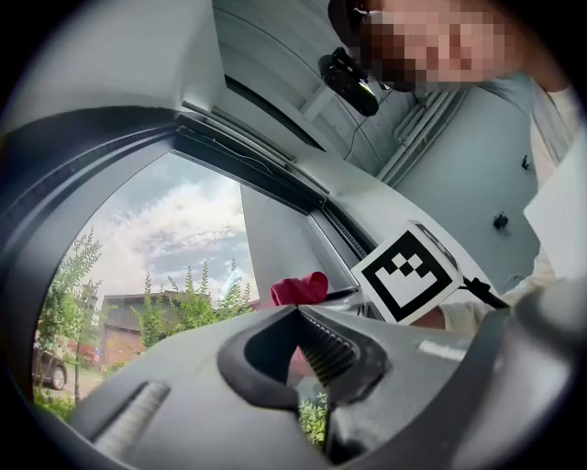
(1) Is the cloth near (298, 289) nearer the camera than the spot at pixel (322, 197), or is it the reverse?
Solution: the cloth near (298, 289)
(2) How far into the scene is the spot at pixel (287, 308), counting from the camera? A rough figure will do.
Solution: 0.10 m
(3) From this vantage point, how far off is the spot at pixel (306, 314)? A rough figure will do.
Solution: 0.09 m
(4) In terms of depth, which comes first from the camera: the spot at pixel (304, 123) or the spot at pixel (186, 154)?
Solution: the spot at pixel (186, 154)
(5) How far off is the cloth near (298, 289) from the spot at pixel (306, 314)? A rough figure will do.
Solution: 0.11 m
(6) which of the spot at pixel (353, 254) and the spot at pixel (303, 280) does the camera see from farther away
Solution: the spot at pixel (353, 254)
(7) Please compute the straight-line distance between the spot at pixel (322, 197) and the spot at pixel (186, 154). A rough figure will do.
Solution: 0.61 m
